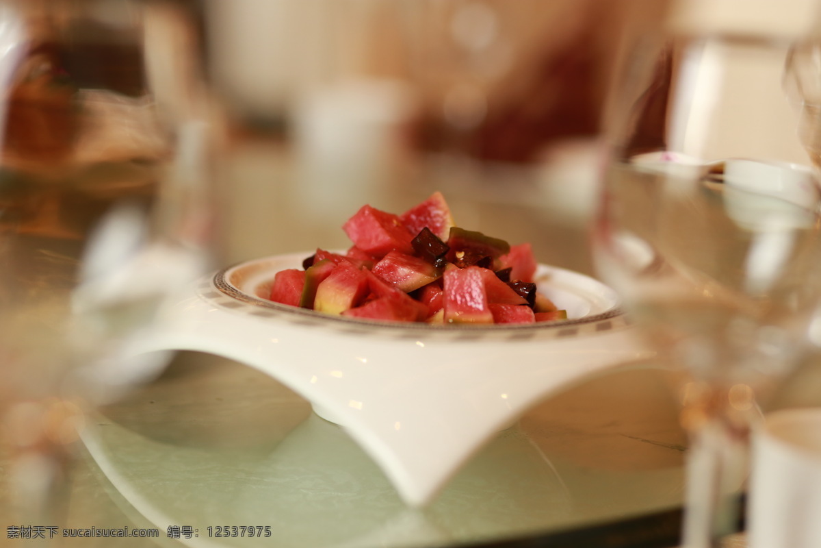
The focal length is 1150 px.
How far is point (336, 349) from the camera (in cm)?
45.7
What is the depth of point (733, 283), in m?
0.419
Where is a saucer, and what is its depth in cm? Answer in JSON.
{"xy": [404, 364], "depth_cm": 44.8}
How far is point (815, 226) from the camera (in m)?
0.417
